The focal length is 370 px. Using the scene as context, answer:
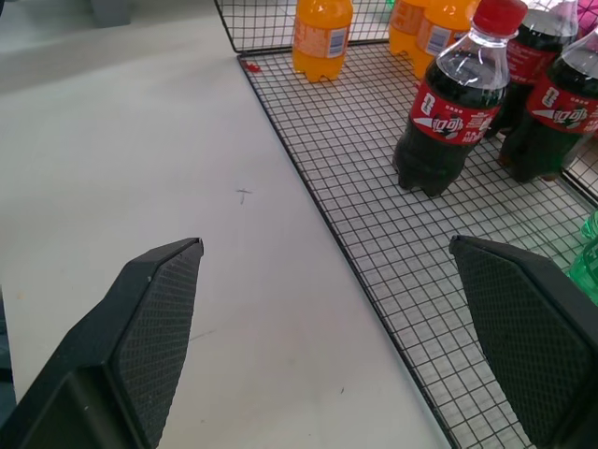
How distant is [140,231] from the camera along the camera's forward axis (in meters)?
0.284

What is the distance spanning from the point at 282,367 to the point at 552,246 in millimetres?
259

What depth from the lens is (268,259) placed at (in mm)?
280

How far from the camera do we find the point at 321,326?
25.1 cm

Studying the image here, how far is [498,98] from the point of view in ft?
0.873

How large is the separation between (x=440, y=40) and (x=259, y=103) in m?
0.223

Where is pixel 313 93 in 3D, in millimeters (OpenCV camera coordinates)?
(22, -151, 427)

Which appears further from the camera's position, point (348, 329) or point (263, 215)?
point (263, 215)

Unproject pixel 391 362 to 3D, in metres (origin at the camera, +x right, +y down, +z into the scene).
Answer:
(0.063, 0.092, 0.241)

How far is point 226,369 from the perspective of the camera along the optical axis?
0.228 metres

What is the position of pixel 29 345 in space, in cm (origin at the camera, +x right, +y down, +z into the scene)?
(-16.3, 7.5, 22.3)

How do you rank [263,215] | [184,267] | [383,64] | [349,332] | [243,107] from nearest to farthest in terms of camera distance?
[184,267] < [349,332] < [263,215] < [243,107] < [383,64]

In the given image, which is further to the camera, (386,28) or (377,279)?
(386,28)

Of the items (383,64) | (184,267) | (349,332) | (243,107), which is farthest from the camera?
(383,64)

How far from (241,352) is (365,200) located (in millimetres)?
170

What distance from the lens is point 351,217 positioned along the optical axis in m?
0.315

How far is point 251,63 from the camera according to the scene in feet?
1.485

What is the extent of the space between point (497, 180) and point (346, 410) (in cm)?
27.3

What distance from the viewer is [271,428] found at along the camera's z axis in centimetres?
21.0

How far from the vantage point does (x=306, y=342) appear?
24.3 cm

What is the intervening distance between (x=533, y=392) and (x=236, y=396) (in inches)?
7.27

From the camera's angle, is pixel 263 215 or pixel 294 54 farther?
pixel 294 54

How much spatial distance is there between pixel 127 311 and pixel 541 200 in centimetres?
39.6
